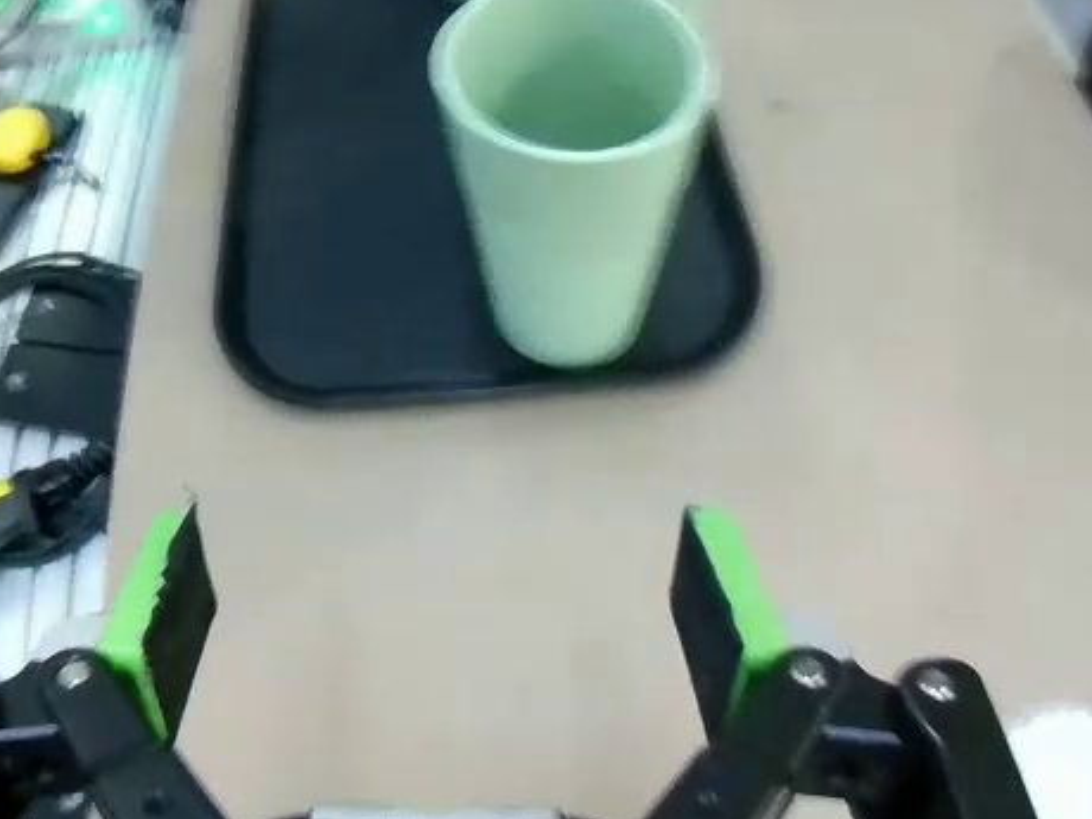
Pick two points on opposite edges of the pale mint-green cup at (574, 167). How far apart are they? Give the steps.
True size ≈ 8.5 cm
Endpoints: (464, 197), (703, 134)
Size in the image = √((703 − 464)² + (197 − 134)²) = 247 px
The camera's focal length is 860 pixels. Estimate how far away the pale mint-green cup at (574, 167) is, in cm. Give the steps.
Distance = focal length × true size / size in the image = 860 × 8.5 / 247 = 29.6 cm
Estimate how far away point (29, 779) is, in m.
0.091
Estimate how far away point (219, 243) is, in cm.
42.4
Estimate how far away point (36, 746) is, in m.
0.090
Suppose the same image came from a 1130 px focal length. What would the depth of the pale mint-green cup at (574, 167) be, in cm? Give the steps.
Distance = focal length × true size / size in the image = 1130 × 8.5 / 247 = 38.9 cm
